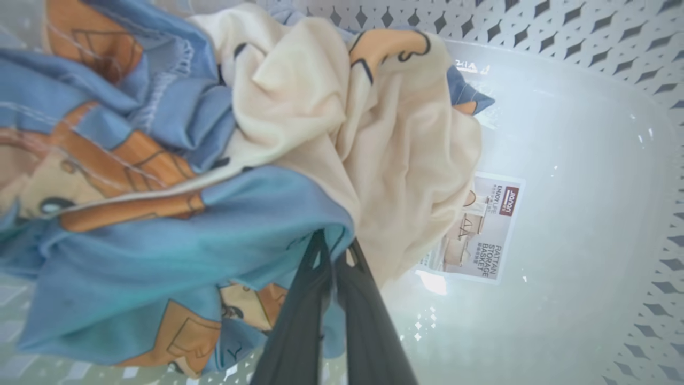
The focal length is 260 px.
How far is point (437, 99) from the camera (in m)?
0.10
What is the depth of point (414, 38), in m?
0.08
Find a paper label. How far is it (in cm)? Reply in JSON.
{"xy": [468, 254], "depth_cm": 13.2}
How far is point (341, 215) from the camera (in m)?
0.07
